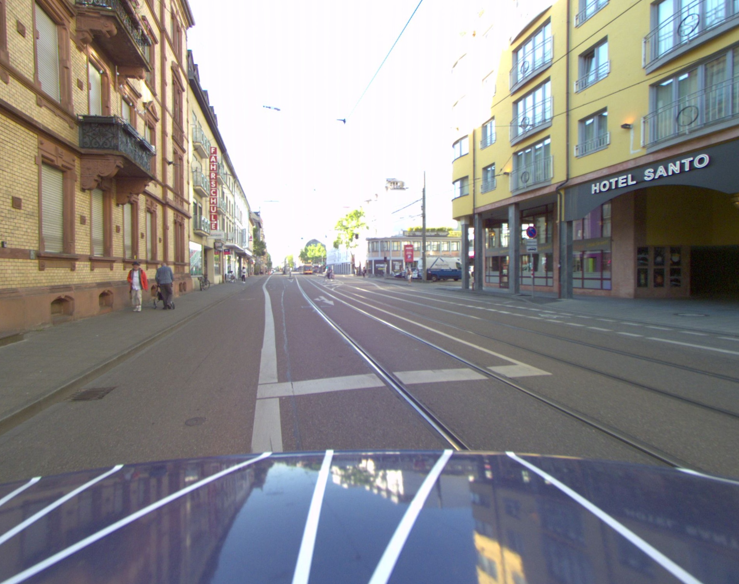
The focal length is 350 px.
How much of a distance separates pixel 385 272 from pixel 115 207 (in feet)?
125

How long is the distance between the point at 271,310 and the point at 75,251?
22.2ft

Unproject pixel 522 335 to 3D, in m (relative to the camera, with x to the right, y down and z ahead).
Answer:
(3.66, 1.04, 9.22)

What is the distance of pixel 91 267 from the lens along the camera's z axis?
9281 millimetres

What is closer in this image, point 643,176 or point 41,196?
point 41,196

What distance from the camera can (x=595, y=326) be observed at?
10.7 metres

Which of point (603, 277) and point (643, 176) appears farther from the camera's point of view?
point (603, 277)

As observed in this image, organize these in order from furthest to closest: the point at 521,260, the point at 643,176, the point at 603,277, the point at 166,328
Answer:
the point at 521,260 > the point at 603,277 > the point at 643,176 > the point at 166,328

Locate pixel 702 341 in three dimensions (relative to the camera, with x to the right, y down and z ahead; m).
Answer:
(7.41, 1.09, 8.95)

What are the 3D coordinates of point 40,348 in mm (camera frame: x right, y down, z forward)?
(-6440, 1105, 6198)

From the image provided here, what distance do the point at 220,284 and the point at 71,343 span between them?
25.4m

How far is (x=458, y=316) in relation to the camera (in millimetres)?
12352

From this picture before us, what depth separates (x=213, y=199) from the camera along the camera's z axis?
25559mm

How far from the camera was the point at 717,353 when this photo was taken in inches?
300

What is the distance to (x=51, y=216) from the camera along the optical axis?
773 centimetres

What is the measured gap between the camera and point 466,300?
1851cm

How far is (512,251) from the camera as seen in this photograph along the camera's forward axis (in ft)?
66.3

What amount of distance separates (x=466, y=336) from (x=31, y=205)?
1043 cm

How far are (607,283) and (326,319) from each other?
14.5 m

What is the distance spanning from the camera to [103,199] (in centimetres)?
1008

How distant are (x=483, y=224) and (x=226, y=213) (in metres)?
22.9

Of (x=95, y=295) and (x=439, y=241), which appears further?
(x=439, y=241)

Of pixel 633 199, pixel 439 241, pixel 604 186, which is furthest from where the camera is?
pixel 439 241
